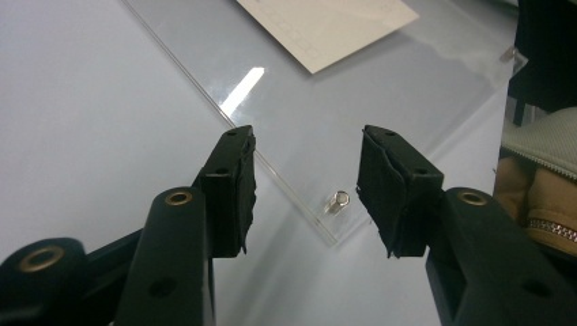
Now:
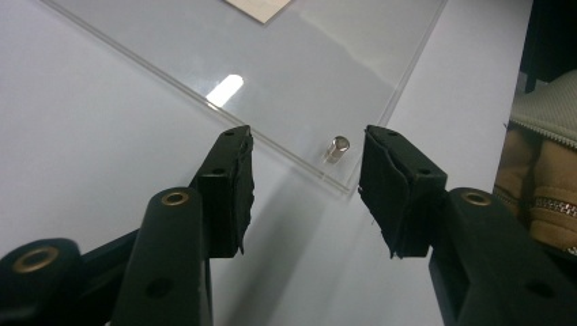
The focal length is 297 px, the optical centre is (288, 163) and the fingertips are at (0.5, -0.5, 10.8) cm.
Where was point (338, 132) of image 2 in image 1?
[341, 187]
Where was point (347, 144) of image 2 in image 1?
[347, 199]
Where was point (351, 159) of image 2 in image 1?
[349, 215]
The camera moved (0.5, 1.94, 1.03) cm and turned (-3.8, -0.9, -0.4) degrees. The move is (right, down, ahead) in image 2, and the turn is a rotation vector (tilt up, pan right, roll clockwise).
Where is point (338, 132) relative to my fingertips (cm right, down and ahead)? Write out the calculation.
In image 1: (341, 187)
Lens distortion: small
With the camera's turn undone = (341, 187) rotated by (3.8, 0.9, 0.4) degrees = (346, 168)
Parallax in y = 168 − 132 = 36 px
Pixels from centre = 168 − 163 = 5 px
Depth = (focal length × move down − pixels from centre × move ahead) / parallax = (297 × 1.94 − 5 × 1.03) / 36 = (576.18 − 5.15) / 36 = 571.03 / 36 = 15.9 cm
Right of the camera = (x − centre x) × depth / focal length = (338 − 288) × 15.9 / 297 = 2.7 cm
Down from the camera = (y − centre y) × depth / focal length = (132 − 163) × 15.9 / 297 = -1.7 cm
From the fingertips = (right, down, depth) − fingertips = (2.7, -1.7, 15.9) − (0.5, -0.5, 10.8) = (2.2, -1.2, 5.1) cm
Between the fingers? no
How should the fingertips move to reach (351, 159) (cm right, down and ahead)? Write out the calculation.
In image 1: (349, 215)
Lens distortion: small
With the camera's turn undone = (349, 215) rotated by (3.8, 0.9, 0.4) degrees = (353, 195)
Parallax in y = 195 − 159 = 36 px
Pixels from centre = 195 − 163 = 32 px
Depth = (focal length × move down − pixels from centre × move ahead) / parallax = (297 × 1.94 − 32 × 1.03) / 36 = (576.18 − 32.96) / 36 = 543.22 / 36 = 15.1 cm
Right of the camera = (x − centre x) × depth / focal length = (351 − 288) × 15.1 / 297 = 3.2 cm
Down from the camera = (y − centre y) × depth / focal length = (159 − 163) × 15.1 / 297 = -0.2 cm
From the fingertips = (right, down, depth) − fingertips = (3.2, -0.2, 15.1) − (0.5, -0.5, 10.8) = (2.7, 0.3, 4.3) cm
Between the fingers? no
